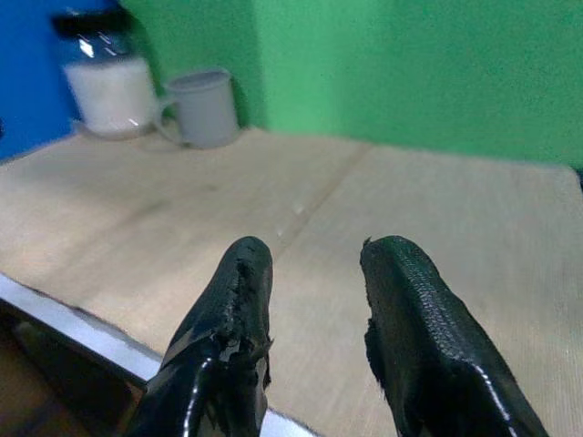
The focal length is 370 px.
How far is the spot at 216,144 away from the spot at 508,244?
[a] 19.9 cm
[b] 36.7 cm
[b] 36.7 cm
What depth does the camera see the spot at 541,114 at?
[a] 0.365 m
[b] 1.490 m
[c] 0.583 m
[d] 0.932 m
[a] 0.365 m
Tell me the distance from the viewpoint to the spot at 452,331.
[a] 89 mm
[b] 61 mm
[b] 61 mm
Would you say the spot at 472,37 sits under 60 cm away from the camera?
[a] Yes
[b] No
[a] Yes
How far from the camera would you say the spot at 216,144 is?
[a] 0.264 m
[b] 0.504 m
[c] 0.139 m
[b] 0.504 m
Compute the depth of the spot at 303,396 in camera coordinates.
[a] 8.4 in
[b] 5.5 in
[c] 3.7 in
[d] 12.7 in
[a] 8.4 in
